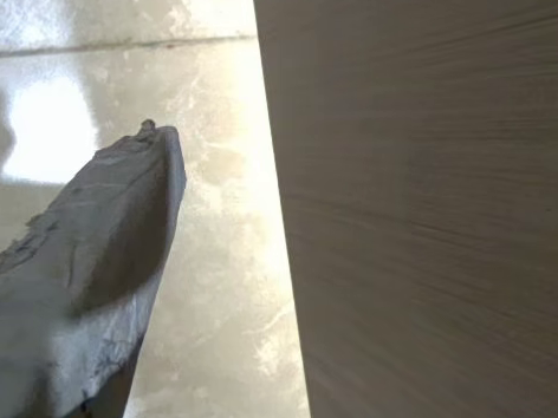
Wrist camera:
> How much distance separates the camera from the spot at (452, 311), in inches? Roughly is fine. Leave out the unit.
8
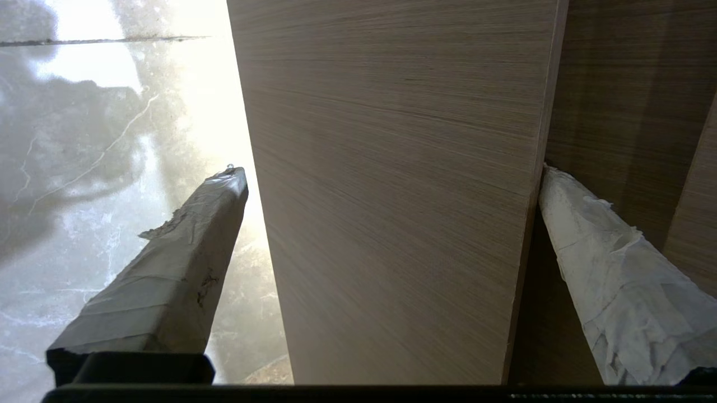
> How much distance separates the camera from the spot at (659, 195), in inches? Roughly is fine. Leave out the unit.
4
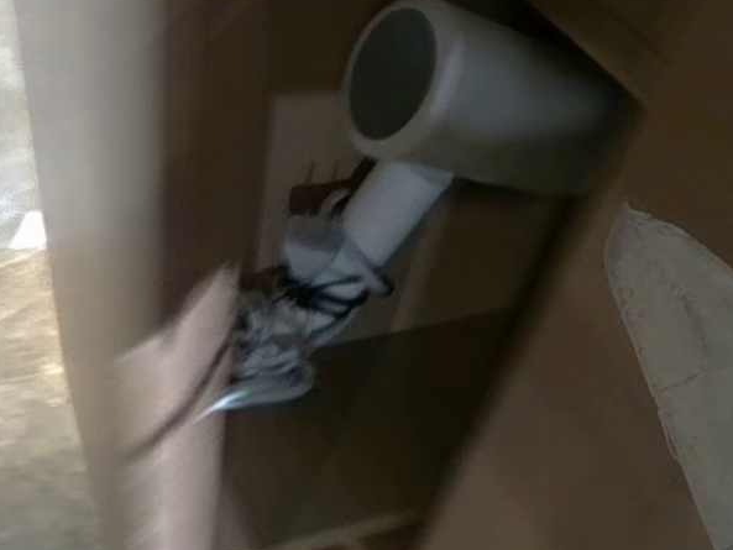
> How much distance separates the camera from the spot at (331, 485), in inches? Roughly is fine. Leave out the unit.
18
